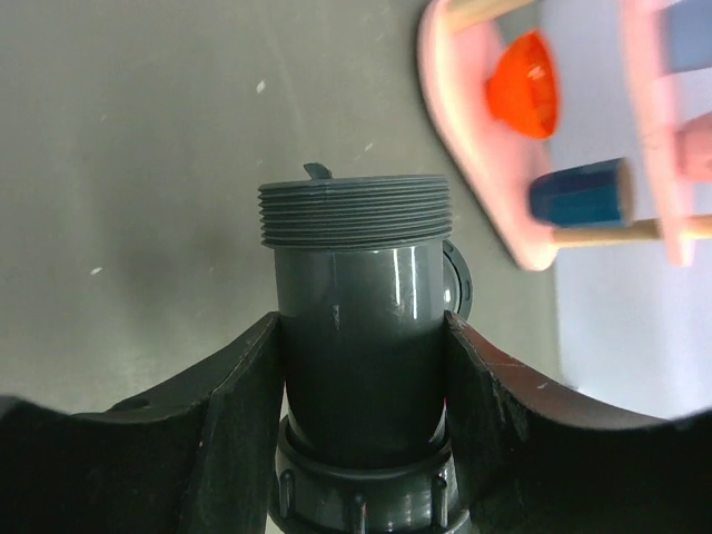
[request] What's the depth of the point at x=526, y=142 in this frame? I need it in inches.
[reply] Somewhere near 23 inches.
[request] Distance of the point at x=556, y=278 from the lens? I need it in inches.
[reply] The camera is 30 inches from the point at x=556, y=278.
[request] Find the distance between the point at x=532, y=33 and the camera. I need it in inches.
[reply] Estimated at 18 inches.
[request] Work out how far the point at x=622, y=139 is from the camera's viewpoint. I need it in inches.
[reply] Approximately 27 inches.
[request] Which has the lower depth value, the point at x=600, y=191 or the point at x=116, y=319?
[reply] The nearer one is the point at x=116, y=319.
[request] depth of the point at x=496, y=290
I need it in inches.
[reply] That's 22 inches.
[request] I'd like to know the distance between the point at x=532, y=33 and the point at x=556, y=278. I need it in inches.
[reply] I'd say 17 inches.
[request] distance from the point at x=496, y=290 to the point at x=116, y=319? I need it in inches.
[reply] Best guess: 18 inches.
